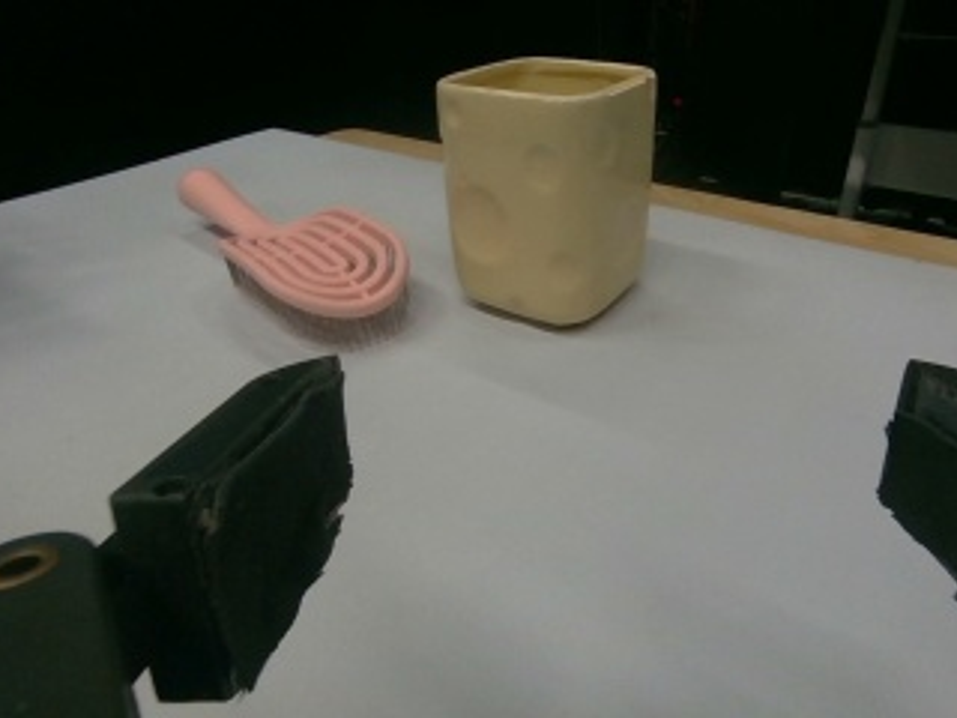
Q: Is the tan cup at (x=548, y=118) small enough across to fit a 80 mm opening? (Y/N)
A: N
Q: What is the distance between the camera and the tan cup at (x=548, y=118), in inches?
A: Looks like 10 in.
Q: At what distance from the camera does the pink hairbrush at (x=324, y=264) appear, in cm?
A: That's 32 cm.
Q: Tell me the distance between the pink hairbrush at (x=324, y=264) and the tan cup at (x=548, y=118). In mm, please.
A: ~135 mm
